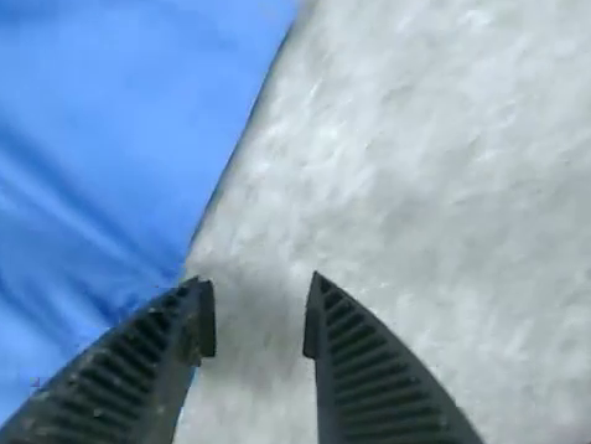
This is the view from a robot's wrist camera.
(1) Determine the distance from the spot at pixel (539, 227) to the spot at pixel (145, 205).
(a) 20.8 cm
(b) 53.4 cm
(c) 12.9 cm
(d) 33.3 cm
Solution: c
(2) Which one is more distant from the lens: the spot at pixel (222, 422) or the spot at pixel (29, 10)?
(a) the spot at pixel (29, 10)
(b) the spot at pixel (222, 422)
Solution: b
(3) Depth to the spot at pixel (145, 205), please.
(a) 18.1 cm
(b) 25.5 cm
Solution: a
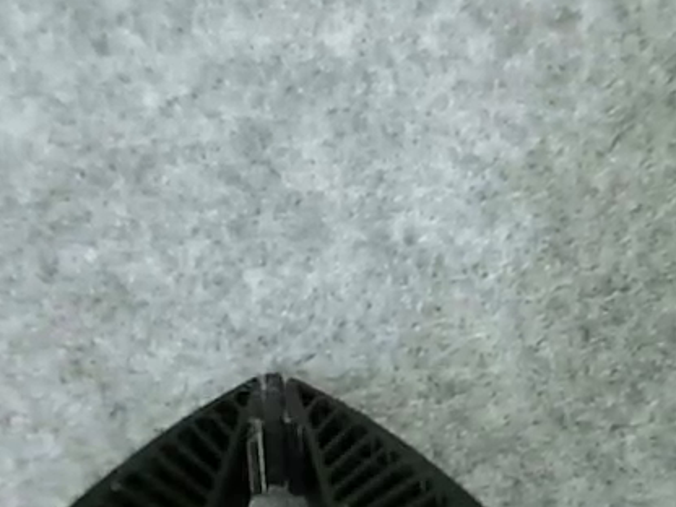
(4) Determine the distance from the spot at pixel (671, 135) to the spot at pixel (38, 316).
(a) 13.3 cm
(b) 21.2 cm
Solution: a
(5) Depth to the spot at pixel (38, 316), please.
(a) 15.0 cm
(b) 9.9 cm
Solution: a
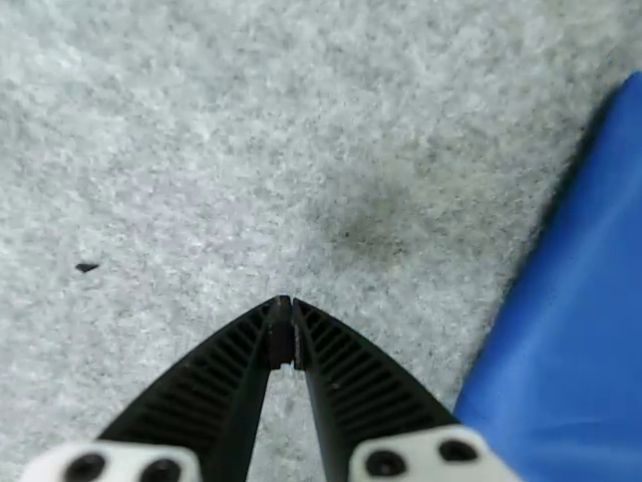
(6) Determine the distance from the spot at pixel (122, 440) to the spot at pixel (237, 66).
(a) 10.6 cm
(b) 3.3 cm
(c) 5.9 cm
Solution: a
(7) Depth to the spot at pixel (156, 288), please.
(a) 10.6 cm
(b) 17.4 cm
Solution: b
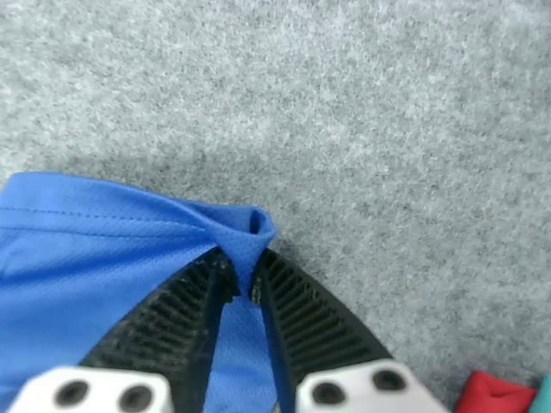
(8) Determine the distance from the spot at pixel (21, 335) to the spot at pixel (56, 355).
(a) 1.4 cm
(b) 2.6 cm
Solution: a
(9) Depth to the spot at pixel (330, 84), please.
(a) 13.7 cm
(b) 22.1 cm
(c) 35.6 cm
Solution: a
